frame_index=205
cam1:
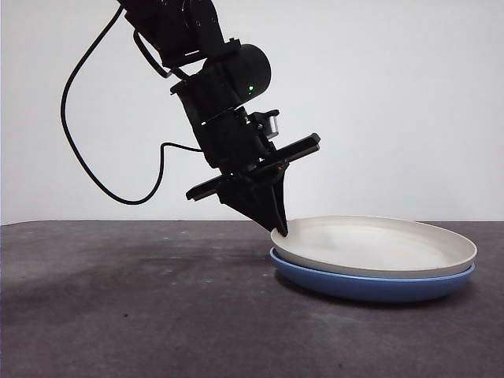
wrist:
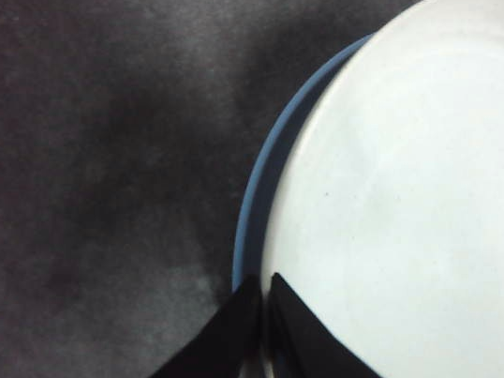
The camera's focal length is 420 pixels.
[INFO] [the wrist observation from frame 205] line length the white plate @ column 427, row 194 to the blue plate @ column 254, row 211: 0.074 meters
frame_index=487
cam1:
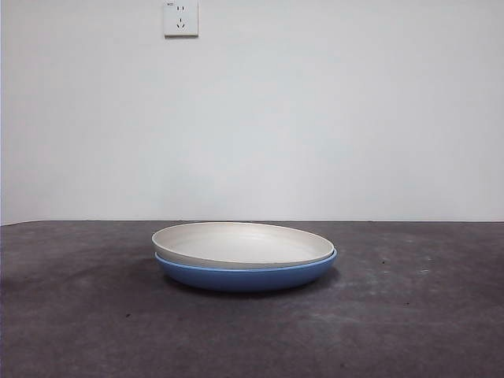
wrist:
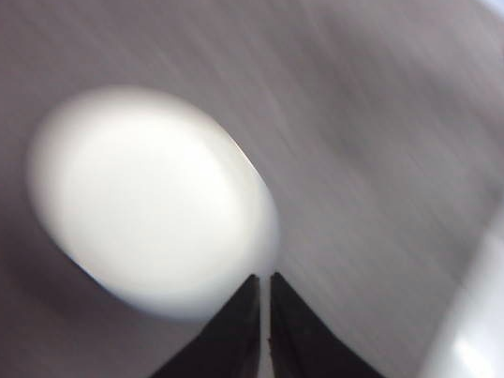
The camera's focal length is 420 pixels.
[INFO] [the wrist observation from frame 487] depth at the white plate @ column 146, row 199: 0.359 meters
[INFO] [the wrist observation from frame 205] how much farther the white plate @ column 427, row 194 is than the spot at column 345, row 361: 0.084 meters
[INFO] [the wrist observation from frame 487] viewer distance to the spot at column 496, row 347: 0.451 meters
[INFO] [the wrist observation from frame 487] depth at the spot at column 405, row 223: 0.518 meters
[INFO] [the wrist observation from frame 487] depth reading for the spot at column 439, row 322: 0.451 meters
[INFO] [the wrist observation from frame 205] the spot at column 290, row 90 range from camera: 0.177 meters
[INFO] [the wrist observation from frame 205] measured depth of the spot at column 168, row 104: 0.161 meters
